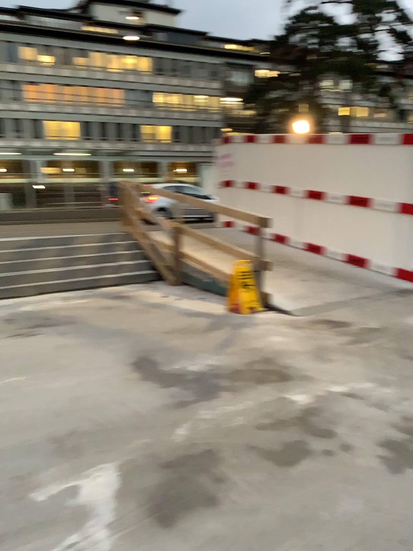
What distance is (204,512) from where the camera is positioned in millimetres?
2098

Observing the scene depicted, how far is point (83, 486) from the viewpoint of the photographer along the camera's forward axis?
7.54ft

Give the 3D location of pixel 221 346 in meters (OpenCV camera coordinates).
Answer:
(0.15, 0.71, 4.22)

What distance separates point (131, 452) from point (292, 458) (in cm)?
90

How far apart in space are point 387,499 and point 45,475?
5.62 ft

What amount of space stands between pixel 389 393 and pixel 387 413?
30 centimetres

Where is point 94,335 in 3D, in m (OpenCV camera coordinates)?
(-1.10, 0.66, 4.54)

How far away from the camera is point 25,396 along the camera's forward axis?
3285 millimetres

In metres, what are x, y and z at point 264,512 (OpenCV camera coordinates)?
(0.27, 1.11, 2.08)

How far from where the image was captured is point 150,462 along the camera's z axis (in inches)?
97.8

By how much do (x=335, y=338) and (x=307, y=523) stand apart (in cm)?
257

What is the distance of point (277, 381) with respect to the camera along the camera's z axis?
3.47m

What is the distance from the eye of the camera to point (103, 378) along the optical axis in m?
3.56

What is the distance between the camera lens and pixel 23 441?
2.71 metres

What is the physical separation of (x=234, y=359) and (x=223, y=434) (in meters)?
1.21

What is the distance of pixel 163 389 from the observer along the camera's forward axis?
3.37m

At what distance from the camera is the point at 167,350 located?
13.6ft
